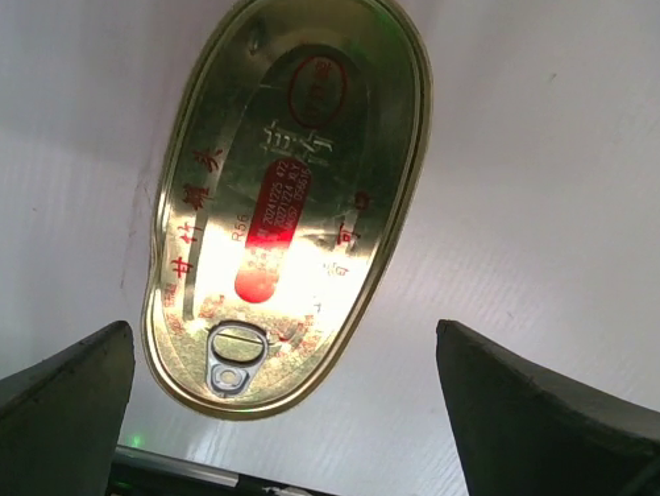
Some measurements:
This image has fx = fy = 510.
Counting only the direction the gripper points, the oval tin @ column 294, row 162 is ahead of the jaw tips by 1.4 in.
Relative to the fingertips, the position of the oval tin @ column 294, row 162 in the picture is higher.
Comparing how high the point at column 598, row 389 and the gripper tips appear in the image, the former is lower.
